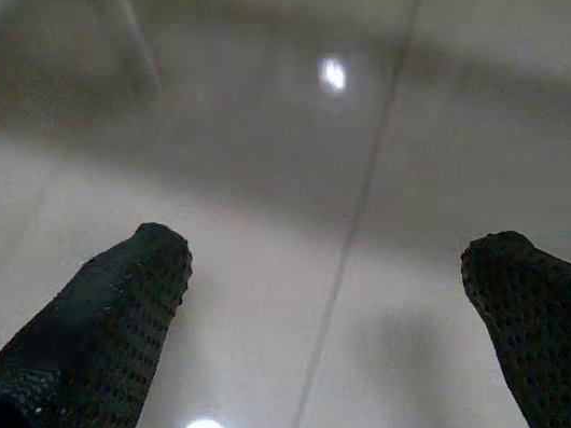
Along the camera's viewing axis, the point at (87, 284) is 3 inches out.
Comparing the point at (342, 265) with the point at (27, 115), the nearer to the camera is the point at (342, 265).
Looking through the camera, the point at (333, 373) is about 25 inches away.
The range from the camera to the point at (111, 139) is 32 inches.
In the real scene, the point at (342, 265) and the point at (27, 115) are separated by 26 inches, point to point.
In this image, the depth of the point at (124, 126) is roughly 32 inches.
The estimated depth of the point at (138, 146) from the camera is 32 inches.
